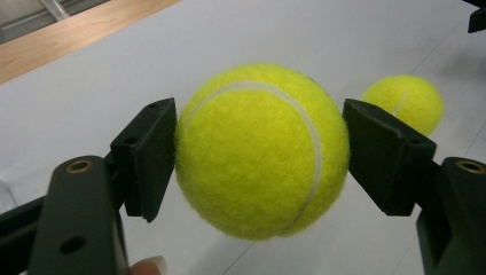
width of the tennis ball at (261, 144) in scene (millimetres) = 65
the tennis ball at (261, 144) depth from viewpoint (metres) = 0.080
